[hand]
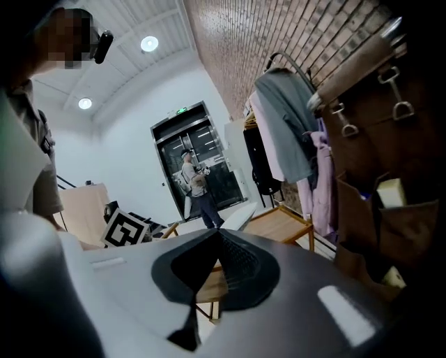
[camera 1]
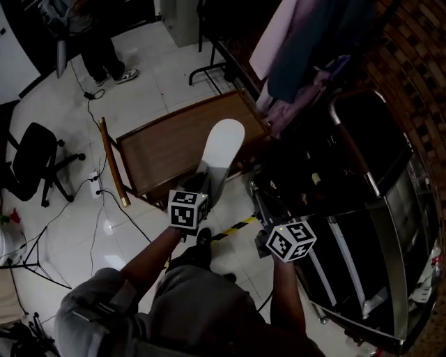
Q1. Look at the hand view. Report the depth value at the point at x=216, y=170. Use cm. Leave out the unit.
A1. 302.0

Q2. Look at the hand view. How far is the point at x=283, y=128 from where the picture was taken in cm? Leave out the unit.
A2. 36.2

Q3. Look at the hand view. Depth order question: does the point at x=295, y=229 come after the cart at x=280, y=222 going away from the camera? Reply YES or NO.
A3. NO

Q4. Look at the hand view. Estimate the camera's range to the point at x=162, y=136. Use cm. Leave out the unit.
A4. 297.3

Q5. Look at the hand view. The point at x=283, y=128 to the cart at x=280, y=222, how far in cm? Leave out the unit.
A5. 42.9

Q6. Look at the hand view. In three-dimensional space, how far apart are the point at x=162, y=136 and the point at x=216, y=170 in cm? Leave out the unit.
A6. 205.4

